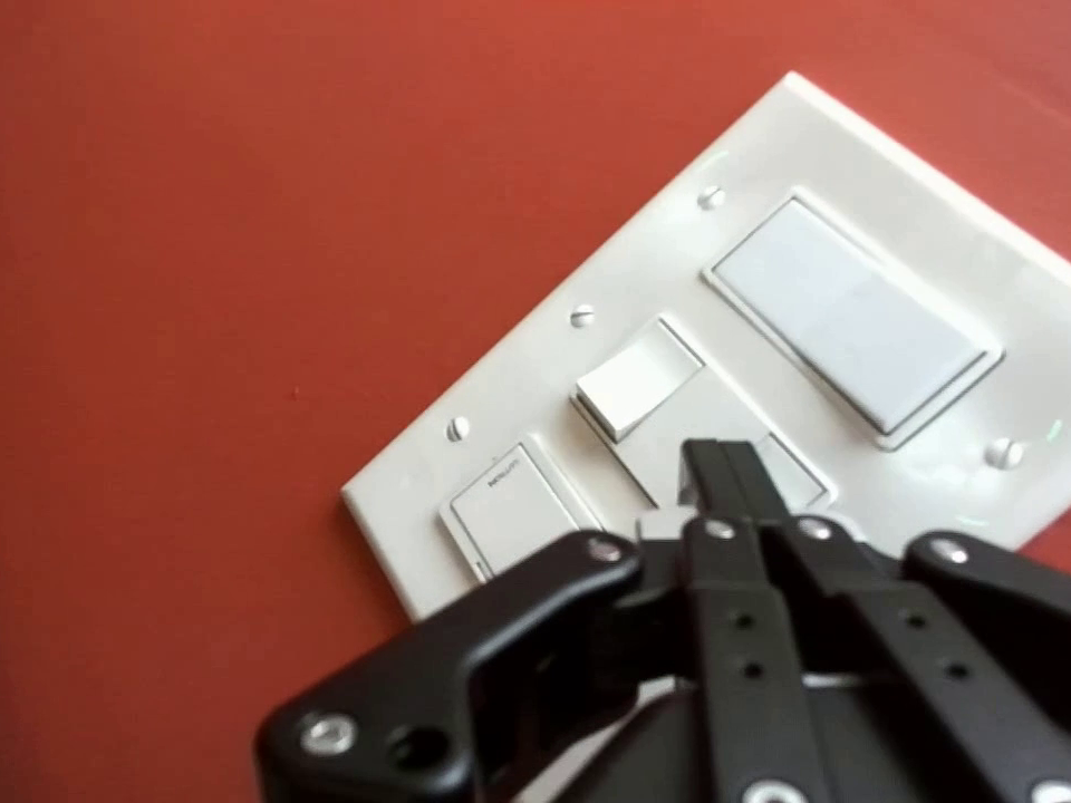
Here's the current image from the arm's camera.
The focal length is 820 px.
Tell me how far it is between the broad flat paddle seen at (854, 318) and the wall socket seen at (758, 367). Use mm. Just about 24 millimetres.
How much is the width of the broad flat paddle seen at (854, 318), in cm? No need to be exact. About 3 centimetres across.
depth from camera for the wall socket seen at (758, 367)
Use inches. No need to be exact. I'd say 8 inches.
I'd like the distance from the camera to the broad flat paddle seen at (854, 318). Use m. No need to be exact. Around 0.19 metres.
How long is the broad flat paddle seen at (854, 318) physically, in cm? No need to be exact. Roughly 6 centimetres.
